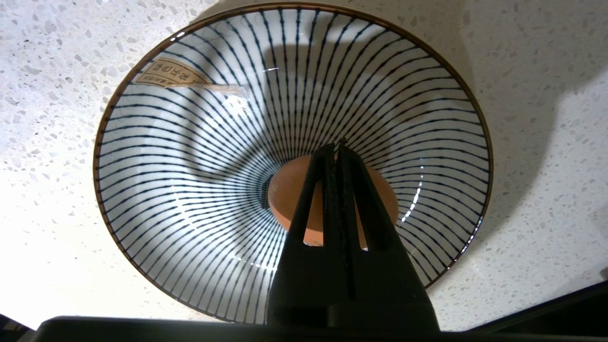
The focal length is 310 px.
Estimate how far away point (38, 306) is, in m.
0.223
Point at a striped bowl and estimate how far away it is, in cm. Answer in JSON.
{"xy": [190, 143], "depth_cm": 15.5}
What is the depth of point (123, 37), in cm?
13.4
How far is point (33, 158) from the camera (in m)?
0.163
